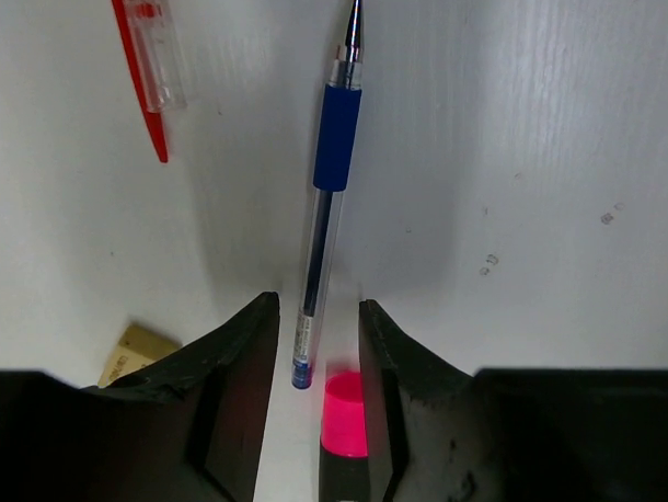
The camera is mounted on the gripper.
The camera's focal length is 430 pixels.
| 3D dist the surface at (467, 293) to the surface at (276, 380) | 84 mm. |
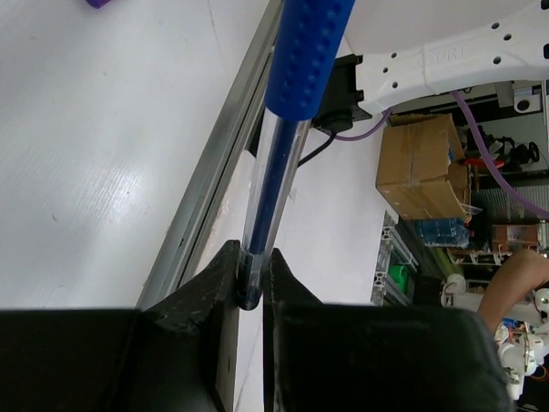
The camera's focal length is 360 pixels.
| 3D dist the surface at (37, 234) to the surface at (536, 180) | 4647 mm. |
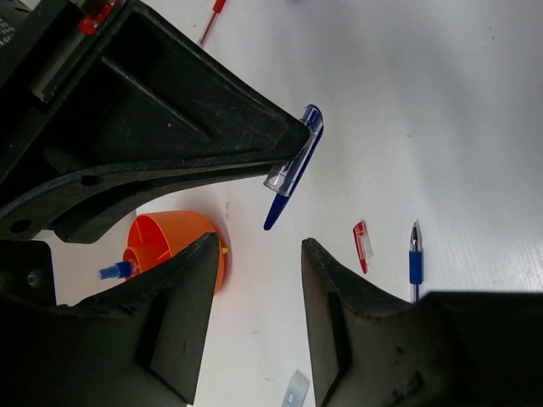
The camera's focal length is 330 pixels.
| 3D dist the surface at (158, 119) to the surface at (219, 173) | 32 mm. |
